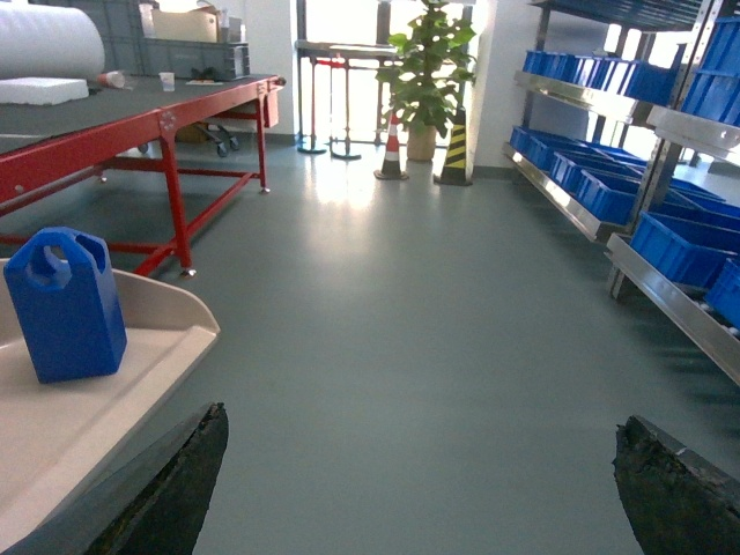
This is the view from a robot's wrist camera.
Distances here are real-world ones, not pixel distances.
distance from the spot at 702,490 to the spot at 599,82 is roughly 2.72 m
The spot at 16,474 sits 0.23 m from the camera.
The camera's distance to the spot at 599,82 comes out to 2.34 m.
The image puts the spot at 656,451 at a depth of 0.09 m.
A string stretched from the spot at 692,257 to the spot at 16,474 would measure 1.96 m.
